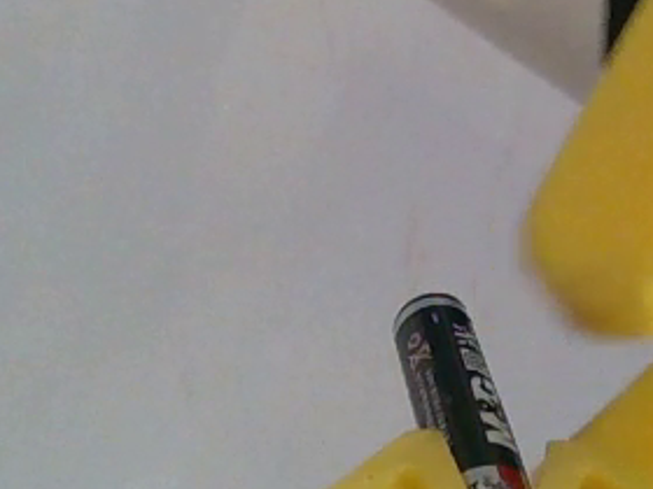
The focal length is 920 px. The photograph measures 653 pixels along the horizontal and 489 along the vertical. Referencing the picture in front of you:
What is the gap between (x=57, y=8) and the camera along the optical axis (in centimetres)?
48.1

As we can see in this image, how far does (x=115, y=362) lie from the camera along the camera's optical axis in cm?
36.7

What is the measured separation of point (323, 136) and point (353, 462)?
0.594ft

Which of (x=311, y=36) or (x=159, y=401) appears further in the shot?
(x=311, y=36)

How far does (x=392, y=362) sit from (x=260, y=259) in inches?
2.91

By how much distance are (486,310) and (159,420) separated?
0.529 ft

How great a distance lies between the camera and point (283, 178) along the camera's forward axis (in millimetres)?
455

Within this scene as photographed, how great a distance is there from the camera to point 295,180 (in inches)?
17.95

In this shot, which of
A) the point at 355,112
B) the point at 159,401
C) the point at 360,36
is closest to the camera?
the point at 159,401

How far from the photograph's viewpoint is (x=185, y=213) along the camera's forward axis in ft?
1.387

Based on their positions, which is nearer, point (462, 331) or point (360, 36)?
point (462, 331)

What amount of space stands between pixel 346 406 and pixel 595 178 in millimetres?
318

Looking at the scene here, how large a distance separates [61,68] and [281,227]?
0.425 ft

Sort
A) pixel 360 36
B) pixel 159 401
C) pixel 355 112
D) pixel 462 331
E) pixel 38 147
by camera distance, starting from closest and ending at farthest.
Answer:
1. pixel 462 331
2. pixel 159 401
3. pixel 38 147
4. pixel 355 112
5. pixel 360 36

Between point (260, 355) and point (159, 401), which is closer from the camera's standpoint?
point (159, 401)

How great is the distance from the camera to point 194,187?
433 millimetres

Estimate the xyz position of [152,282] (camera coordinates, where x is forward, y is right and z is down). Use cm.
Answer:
(39.5, -6.9, 1.5)

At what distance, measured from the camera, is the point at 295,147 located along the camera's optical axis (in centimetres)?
47.0

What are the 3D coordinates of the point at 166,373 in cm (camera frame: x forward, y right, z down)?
(37.0, -5.9, 4.8)

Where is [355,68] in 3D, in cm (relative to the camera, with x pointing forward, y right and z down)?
(52.7, 1.7, -10.1)

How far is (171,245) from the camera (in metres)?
0.408

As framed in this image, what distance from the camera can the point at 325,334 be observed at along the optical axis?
0.403m

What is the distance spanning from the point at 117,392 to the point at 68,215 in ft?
0.277
